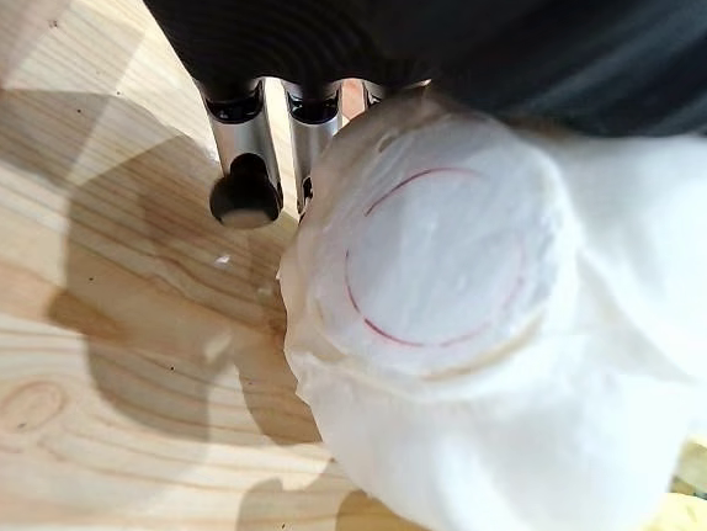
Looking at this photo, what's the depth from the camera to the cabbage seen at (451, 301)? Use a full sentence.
The cabbage seen at (451, 301) sits 44 millimetres from the camera.
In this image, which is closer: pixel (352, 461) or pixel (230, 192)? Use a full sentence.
Between pixel (352, 461) and pixel (230, 192), the one that comes first in depth is pixel (352, 461).
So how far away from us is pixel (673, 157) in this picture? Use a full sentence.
The distance from the camera to pixel (673, 157) comes out to 45 millimetres.
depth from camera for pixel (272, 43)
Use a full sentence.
The camera is separated from pixel (272, 43) by 66 millimetres.
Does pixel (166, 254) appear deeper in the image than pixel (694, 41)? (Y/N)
Y
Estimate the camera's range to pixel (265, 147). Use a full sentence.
The distance from the camera to pixel (265, 147) comes out to 122 millimetres.
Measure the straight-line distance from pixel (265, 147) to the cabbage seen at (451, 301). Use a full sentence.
Pixel (265, 147) and the cabbage seen at (451, 301) are 97 millimetres apart.
